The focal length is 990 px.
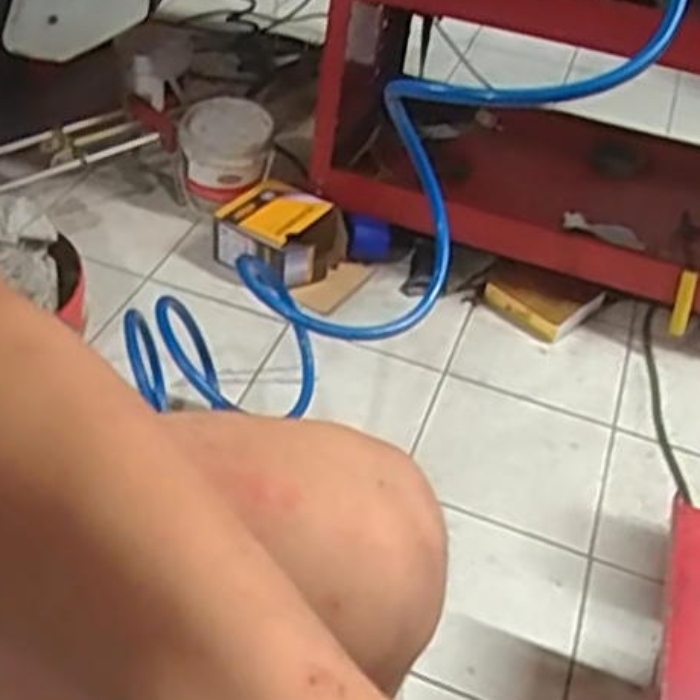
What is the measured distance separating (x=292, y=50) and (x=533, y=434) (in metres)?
0.92

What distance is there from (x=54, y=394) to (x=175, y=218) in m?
1.09

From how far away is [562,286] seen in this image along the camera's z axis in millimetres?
1286

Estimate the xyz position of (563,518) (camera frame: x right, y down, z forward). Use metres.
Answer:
(0.216, 0.170, 1.043)

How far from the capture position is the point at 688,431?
1146 millimetres

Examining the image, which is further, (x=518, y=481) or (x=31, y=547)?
(x=518, y=481)

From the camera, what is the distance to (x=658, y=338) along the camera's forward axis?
126.0 cm

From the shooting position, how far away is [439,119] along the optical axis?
1469 mm

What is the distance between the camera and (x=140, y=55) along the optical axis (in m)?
1.42

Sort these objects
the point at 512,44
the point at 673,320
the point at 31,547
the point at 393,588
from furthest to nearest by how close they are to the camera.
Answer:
the point at 512,44, the point at 673,320, the point at 393,588, the point at 31,547

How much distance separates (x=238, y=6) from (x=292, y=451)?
1564 millimetres

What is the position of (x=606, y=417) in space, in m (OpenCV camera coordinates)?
(0.291, 0.076, 1.165)

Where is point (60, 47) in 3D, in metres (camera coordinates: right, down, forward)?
(-0.345, -0.360, 1.131)

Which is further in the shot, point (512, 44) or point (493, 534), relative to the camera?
point (512, 44)

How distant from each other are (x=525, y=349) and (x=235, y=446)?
933mm

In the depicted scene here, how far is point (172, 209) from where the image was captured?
1362 millimetres

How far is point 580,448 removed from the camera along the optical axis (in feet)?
3.69

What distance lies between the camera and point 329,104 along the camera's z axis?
1.23 metres

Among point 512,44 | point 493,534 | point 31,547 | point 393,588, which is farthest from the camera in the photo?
point 512,44

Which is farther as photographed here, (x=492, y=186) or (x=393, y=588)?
(x=492, y=186)

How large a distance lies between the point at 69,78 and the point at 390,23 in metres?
0.50

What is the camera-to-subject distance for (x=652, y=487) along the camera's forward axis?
1079 mm

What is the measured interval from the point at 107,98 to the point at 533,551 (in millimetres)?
923
